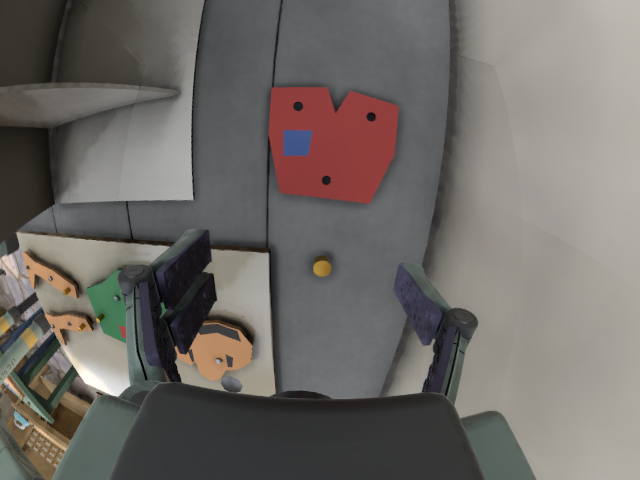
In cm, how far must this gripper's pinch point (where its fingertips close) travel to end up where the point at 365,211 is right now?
8.7

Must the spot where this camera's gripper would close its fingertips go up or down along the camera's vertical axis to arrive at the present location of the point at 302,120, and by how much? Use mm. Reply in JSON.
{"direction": "up", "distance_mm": 102}

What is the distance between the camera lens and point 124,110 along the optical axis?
15.0cm

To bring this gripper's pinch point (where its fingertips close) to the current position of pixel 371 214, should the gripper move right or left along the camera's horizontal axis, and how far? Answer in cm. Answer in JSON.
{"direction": "right", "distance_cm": 4.8}

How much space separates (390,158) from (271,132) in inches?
3.39

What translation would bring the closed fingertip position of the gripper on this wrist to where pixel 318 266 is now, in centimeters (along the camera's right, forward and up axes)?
(0.7, 6.5, 0.0)

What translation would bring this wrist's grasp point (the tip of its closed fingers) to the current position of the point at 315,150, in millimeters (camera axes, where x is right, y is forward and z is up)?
(5, 41, 83)

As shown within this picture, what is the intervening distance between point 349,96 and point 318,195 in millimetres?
75

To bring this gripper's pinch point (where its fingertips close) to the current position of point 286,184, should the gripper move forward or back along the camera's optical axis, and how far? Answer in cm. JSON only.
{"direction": "forward", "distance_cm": 4.9}

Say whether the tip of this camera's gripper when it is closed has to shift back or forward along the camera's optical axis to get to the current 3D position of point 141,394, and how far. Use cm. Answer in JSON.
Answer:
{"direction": "back", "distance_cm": 9.5}

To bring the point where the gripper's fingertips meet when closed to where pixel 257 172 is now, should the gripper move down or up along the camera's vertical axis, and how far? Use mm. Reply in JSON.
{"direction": "up", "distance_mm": 70}

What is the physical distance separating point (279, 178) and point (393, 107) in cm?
9.7

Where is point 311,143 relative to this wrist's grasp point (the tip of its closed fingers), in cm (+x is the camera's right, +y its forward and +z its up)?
(0.2, 3.9, 8.7)

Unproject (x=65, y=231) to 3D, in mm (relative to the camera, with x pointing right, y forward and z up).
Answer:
(-285, 188, 10)

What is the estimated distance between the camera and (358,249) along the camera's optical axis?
0.672ft

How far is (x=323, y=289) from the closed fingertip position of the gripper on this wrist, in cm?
9.0

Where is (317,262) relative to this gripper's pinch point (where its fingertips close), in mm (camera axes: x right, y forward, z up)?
(6, 66, 3)

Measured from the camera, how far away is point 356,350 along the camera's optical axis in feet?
0.811

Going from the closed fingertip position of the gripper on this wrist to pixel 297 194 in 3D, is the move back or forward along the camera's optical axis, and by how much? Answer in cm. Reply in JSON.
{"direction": "forward", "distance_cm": 5.2}

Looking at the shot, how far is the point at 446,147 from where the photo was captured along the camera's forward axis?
198mm
